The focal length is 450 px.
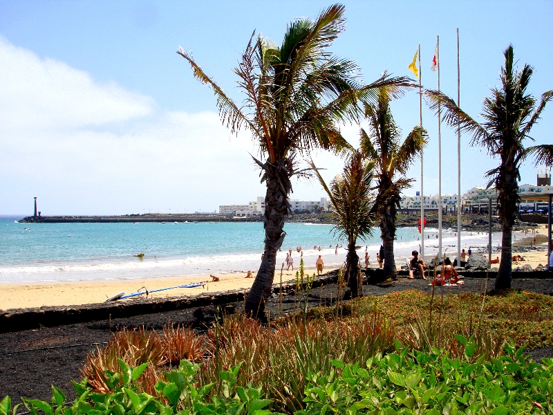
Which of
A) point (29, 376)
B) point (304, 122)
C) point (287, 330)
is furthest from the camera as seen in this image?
point (304, 122)

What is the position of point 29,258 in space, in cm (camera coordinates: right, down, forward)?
(-1962, 403, 3603)

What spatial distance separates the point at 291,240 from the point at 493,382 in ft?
201

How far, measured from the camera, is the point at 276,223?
8.33 meters

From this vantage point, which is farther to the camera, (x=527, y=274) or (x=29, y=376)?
(x=527, y=274)

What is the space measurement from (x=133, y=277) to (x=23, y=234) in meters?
54.6

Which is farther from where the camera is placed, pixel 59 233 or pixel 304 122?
pixel 59 233

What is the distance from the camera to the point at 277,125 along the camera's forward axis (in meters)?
8.40

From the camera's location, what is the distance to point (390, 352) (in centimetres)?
359

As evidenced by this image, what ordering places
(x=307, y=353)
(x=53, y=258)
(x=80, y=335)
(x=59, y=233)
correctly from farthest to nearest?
(x=59, y=233) → (x=53, y=258) → (x=80, y=335) → (x=307, y=353)

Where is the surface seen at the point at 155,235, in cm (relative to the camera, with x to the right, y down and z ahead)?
(-1936, 449, 7288)

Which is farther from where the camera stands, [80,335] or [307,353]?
[80,335]

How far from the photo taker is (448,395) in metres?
2.01

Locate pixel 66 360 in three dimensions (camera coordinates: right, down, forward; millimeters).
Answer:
(-2541, 1840, 5480)

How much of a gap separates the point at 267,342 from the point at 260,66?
661 centimetres

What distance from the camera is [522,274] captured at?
44.7ft

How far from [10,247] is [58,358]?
4736 cm

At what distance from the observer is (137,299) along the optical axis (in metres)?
9.02

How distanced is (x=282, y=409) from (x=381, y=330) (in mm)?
1475

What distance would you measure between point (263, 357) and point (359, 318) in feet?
2.73

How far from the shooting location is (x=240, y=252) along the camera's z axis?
44.7m

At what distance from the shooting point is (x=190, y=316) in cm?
802

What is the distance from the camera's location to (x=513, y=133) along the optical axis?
10516mm
